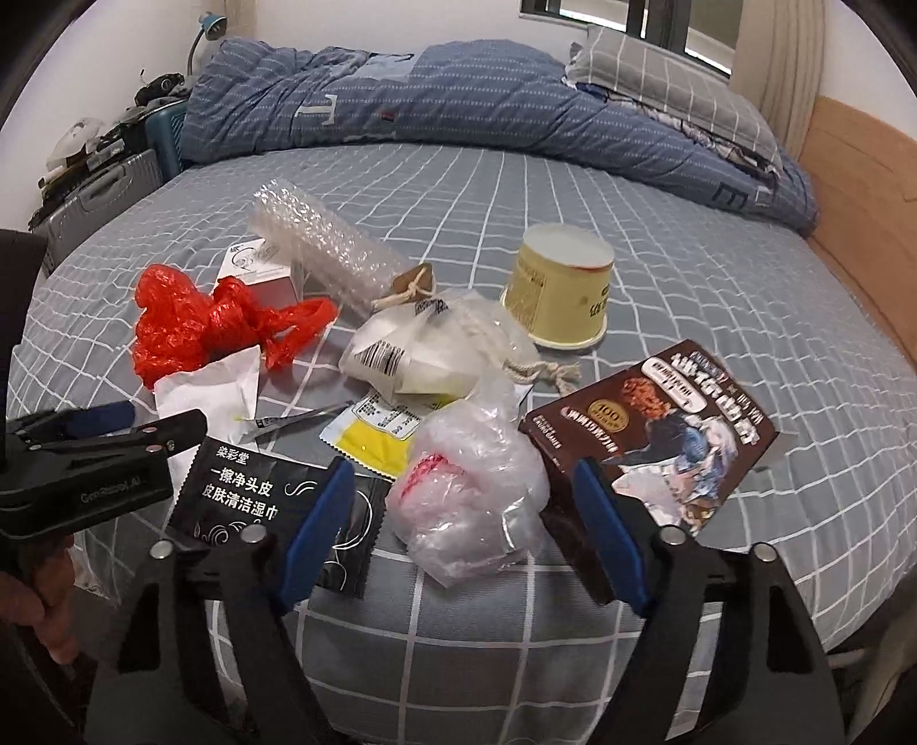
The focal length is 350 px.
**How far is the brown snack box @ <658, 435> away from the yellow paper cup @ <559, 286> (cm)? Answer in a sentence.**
The 3D distance between the brown snack box @ <658, 435> and the yellow paper cup @ <559, 286> comes to 11.2 centimeters.

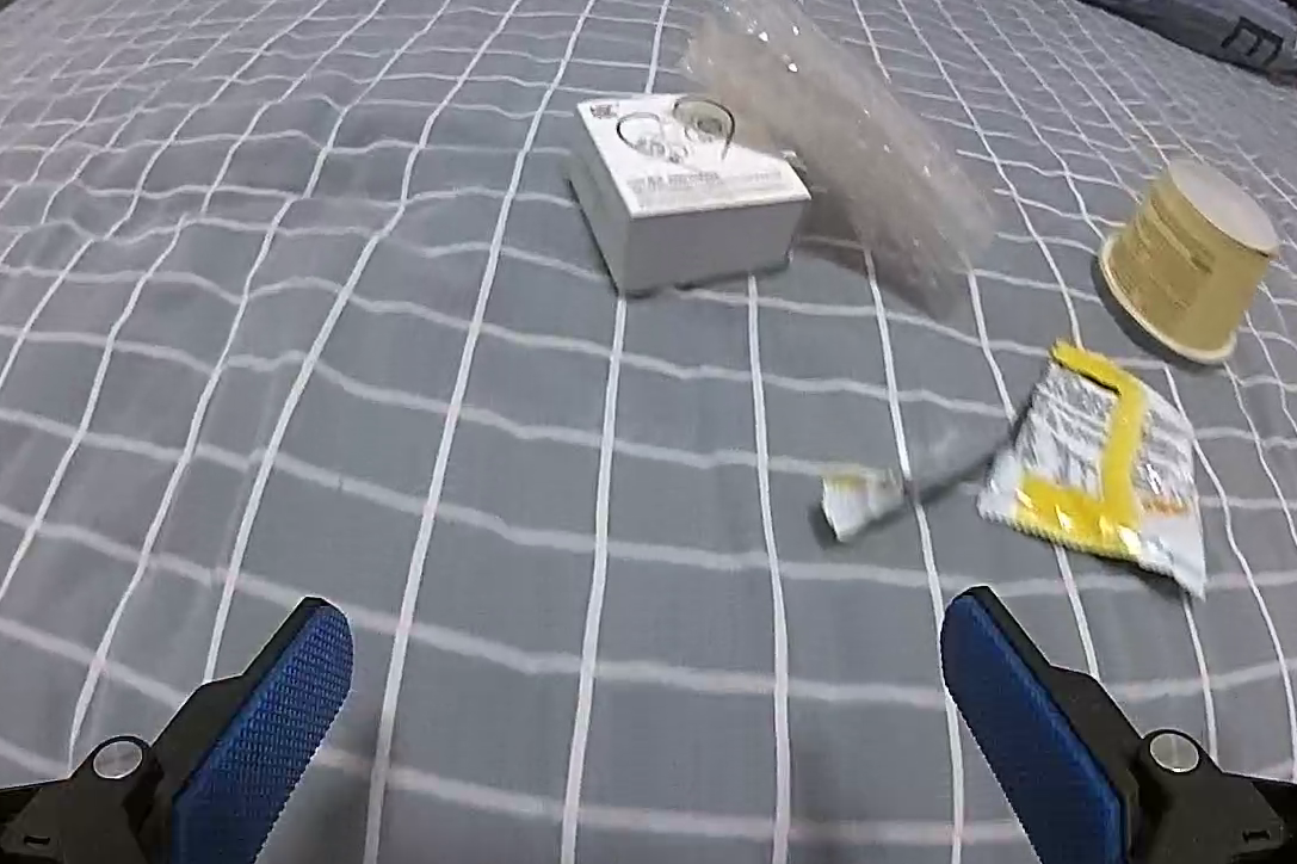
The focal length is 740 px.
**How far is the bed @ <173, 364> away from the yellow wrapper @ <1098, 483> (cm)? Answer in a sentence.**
The 3D distance between the bed @ <173, 364> and the yellow wrapper @ <1098, 483> comes to 32.4 centimeters.

